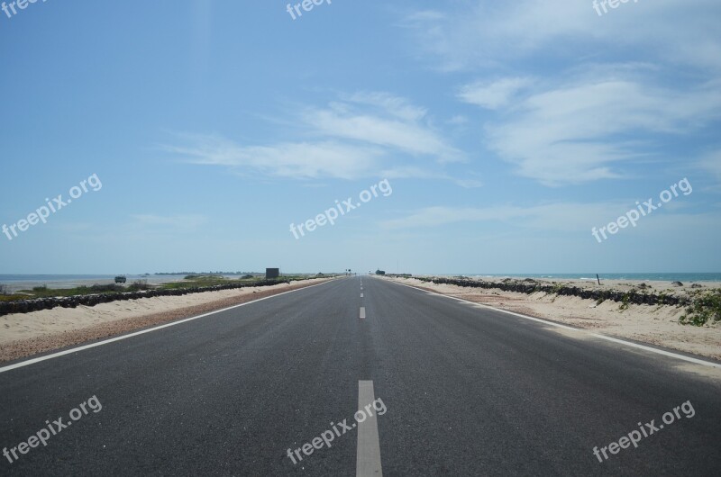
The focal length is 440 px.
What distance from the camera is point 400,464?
129 inches

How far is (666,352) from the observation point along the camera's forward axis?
7.64 m

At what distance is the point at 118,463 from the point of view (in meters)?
3.35

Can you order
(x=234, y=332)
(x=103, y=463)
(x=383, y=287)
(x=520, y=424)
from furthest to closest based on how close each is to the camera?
(x=383, y=287), (x=234, y=332), (x=520, y=424), (x=103, y=463)

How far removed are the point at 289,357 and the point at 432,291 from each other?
30.1 meters

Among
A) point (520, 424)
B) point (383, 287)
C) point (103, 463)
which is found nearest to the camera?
point (103, 463)

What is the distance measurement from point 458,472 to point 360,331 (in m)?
7.26

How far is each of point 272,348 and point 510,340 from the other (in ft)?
15.8

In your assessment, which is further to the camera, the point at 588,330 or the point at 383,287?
the point at 383,287

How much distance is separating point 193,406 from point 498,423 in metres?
3.13

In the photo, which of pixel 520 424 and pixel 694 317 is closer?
pixel 520 424

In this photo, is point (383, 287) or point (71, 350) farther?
point (383, 287)

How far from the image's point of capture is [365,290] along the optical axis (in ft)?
115

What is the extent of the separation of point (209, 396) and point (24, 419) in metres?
1.71

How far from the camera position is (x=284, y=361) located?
6930mm

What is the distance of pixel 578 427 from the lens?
4.05 m

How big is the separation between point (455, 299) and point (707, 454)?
2110 cm

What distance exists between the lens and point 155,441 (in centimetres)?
375

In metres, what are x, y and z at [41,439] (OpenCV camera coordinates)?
(-2.78, 1.76, 3.85)

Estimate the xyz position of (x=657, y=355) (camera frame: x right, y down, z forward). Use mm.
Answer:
(4985, 1959, 7402)

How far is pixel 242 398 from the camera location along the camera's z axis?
495 cm

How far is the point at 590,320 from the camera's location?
42.9 feet

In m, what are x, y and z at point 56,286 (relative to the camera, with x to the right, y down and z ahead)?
(-37.01, 5.87, 53.66)
